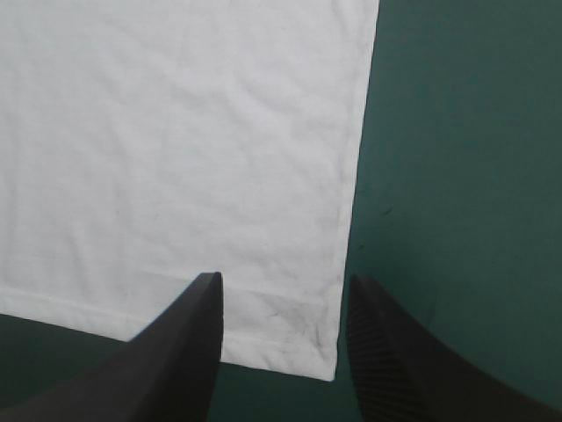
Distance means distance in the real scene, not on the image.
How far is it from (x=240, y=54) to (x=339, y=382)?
25.9cm

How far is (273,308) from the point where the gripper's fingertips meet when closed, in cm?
20.6

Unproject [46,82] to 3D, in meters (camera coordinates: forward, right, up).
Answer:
(0.394, -0.209, 0.098)

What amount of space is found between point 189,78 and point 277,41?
0.260 ft

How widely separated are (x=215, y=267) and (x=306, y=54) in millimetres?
179

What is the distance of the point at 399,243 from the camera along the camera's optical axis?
306 millimetres

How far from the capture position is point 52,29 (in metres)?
0.401

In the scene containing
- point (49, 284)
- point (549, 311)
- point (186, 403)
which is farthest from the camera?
point (49, 284)

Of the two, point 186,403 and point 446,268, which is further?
point 446,268

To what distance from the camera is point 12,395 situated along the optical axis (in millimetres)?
361

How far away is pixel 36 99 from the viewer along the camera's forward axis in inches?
15.52

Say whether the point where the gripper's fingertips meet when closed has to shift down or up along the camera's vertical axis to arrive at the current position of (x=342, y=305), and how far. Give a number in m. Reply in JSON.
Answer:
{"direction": "down", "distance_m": 0.049}

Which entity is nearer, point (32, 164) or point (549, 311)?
point (549, 311)

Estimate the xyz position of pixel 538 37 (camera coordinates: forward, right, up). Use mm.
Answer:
(303, 179, 106)

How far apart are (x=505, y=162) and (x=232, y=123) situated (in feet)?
0.656

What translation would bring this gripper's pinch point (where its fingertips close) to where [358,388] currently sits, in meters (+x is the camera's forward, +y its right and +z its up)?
(-0.014, 0.018, -0.017)

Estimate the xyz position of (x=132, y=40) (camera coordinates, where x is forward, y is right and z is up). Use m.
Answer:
(0.380, -0.128, 0.130)

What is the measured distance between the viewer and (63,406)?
0.061 meters

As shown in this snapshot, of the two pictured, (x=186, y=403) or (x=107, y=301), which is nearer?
(x=186, y=403)

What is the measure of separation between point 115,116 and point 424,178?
0.257 meters

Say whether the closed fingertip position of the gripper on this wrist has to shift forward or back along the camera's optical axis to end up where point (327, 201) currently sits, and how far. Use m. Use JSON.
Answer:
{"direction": "forward", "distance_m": 0.196}

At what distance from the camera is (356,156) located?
1.043 ft

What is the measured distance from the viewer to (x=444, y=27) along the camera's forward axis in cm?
31.9

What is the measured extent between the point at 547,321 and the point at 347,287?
12.6 cm

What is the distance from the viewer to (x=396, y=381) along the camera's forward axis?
7.8 cm

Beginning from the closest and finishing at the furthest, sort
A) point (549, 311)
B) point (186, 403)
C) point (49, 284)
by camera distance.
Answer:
point (186, 403) → point (549, 311) → point (49, 284)

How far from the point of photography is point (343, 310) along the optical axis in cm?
30.7
